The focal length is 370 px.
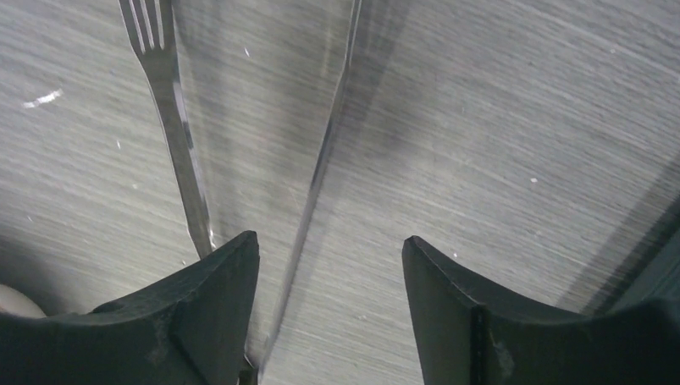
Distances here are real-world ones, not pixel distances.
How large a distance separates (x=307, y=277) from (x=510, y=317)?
6.61 inches

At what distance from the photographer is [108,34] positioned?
0.557ft

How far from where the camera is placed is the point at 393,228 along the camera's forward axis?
0.668 ft

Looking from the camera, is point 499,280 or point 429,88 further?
point 499,280

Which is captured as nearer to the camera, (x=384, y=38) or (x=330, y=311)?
(x=384, y=38)

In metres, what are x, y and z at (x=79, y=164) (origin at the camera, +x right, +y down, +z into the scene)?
(-0.145, -0.015, 0.200)

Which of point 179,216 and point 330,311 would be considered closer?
point 179,216

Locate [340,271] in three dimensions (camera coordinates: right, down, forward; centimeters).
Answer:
(0.1, 4.7, 21.9)

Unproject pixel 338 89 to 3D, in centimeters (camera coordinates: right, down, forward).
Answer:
(-0.1, -4.9, 17.4)

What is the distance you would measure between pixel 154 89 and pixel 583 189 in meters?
0.22

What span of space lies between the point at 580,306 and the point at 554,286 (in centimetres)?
2.4

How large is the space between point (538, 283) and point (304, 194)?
5.71 inches

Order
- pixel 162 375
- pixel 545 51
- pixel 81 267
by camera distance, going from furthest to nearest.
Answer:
pixel 81 267 > pixel 545 51 > pixel 162 375

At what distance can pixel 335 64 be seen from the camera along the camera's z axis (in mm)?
169

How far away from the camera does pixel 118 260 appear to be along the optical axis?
0.23m

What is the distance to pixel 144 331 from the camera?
0.06 m

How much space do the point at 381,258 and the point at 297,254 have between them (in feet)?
0.16

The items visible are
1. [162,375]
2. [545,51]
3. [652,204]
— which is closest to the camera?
[162,375]

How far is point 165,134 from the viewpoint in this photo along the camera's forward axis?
188mm

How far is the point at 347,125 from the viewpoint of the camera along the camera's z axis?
18.1 centimetres

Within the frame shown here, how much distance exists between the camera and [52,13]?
168mm

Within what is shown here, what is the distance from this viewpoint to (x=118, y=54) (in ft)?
0.57

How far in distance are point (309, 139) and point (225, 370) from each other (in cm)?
11.4
